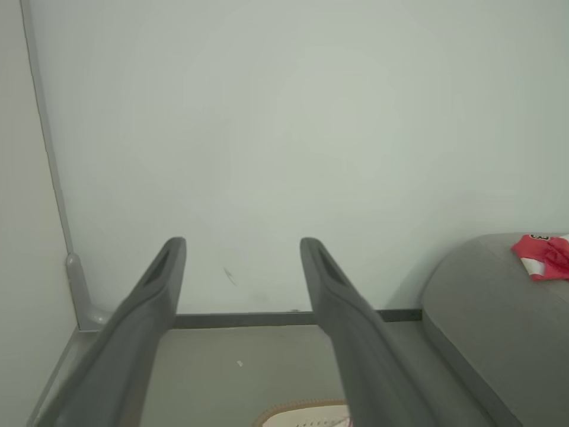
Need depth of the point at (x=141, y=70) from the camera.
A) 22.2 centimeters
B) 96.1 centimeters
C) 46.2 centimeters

C

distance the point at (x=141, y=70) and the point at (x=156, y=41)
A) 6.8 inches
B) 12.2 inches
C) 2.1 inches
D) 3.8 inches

C

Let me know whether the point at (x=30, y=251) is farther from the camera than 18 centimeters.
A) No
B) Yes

B

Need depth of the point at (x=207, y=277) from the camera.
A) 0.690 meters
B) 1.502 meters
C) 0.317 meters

A

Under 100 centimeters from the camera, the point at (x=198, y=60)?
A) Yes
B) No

A

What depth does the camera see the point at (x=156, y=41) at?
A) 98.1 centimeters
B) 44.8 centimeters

B

